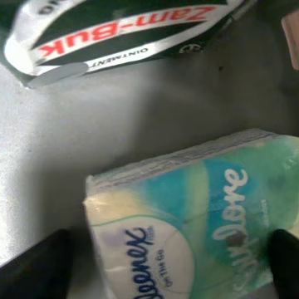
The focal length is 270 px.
Input: Compute the displacement from the fingertips to the Kleenex tissue pack near (x=200, y=217) in the end-effector frame. Roughly is fine. Say it as you would aloud.
Output: right: one centimetre / up: two centimetres / back: one centimetre
Input: The Zam-Buk box near (x=124, y=37) left of the gripper? Yes or no?
Output: yes
Input: In camera terms, does the TCP go up or down to point at the Zam-Buk box near (x=124, y=37)?
Output: up
